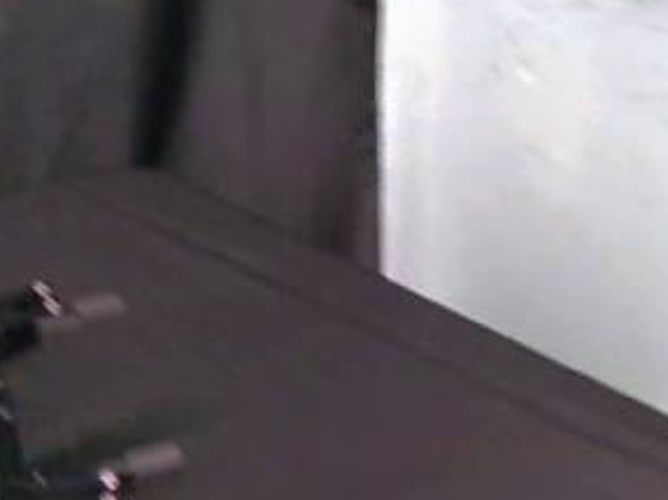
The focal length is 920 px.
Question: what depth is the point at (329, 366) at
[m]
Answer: 0.570 meters

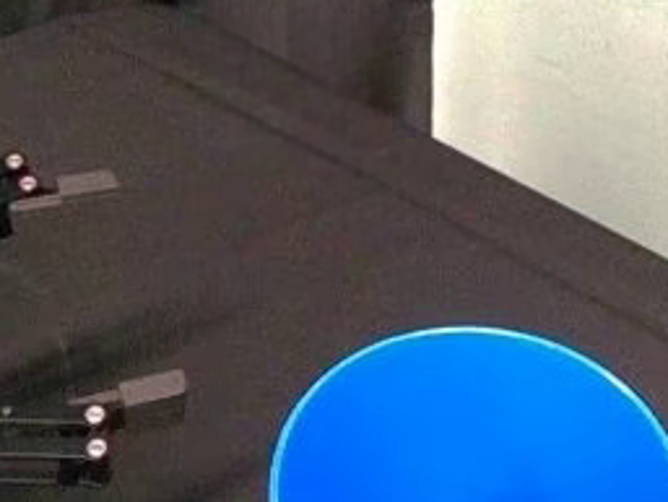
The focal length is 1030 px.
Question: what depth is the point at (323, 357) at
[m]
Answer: 0.454 meters

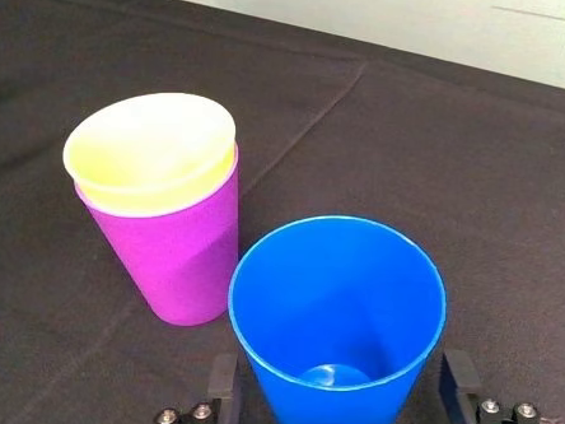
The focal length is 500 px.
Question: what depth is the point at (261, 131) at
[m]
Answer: 0.357 meters

